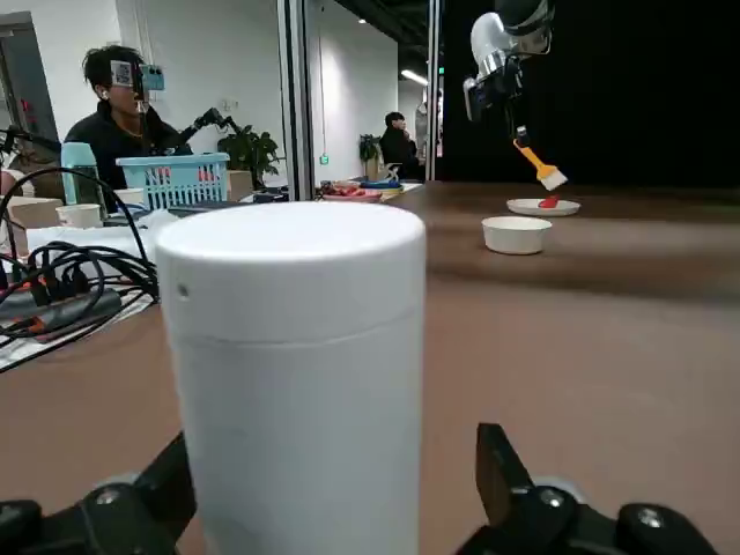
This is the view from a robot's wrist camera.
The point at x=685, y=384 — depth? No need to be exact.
36 cm
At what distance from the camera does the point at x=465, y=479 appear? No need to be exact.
27 cm
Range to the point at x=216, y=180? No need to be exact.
124 cm
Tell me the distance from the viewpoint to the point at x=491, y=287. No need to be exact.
60 cm
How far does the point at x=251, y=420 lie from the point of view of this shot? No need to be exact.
9 cm
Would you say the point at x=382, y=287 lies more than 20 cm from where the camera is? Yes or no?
No
